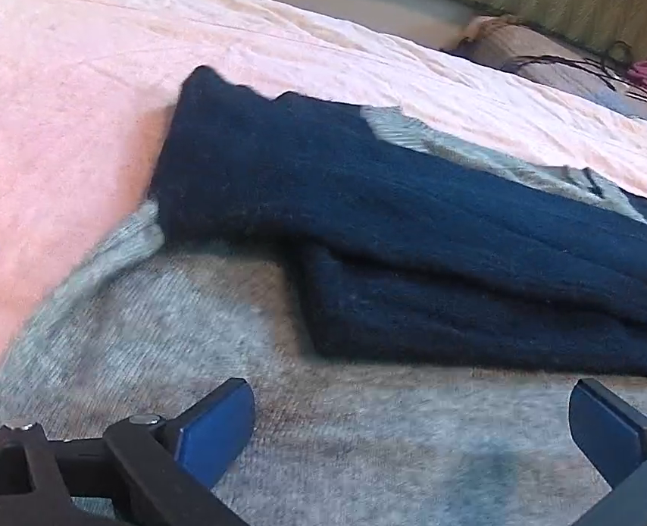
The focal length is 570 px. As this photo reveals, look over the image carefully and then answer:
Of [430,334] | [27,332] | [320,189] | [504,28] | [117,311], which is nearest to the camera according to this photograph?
[27,332]

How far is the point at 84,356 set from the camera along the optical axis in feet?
0.48

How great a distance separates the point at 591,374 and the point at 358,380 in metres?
0.10

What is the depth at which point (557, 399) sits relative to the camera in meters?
0.18

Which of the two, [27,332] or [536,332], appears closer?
[27,332]

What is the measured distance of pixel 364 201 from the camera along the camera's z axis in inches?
9.06

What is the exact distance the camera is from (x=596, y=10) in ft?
4.07

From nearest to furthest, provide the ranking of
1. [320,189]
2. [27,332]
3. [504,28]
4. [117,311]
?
1. [27,332]
2. [117,311]
3. [320,189]
4. [504,28]

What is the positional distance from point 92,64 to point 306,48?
0.20 metres

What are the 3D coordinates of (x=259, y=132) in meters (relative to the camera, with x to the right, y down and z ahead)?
(-0.032, -0.062, 0.266)

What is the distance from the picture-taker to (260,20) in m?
0.49

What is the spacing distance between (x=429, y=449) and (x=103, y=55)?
0.31 metres

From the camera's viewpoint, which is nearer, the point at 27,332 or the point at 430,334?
the point at 27,332

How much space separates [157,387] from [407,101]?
0.32 m

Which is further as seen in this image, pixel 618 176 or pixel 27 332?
pixel 618 176

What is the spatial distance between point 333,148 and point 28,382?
187 mm

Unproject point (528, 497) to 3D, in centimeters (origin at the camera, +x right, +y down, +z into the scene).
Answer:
(5.7, 6.9, 14.6)

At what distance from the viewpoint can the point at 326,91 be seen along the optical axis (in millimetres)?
382

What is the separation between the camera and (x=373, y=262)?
20.1 cm

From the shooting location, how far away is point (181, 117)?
0.26 metres

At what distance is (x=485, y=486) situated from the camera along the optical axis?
0.483ft

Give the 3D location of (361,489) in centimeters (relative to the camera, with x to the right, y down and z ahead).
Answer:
(0.8, 5.8, 13.8)

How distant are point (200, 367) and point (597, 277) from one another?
0.18 meters
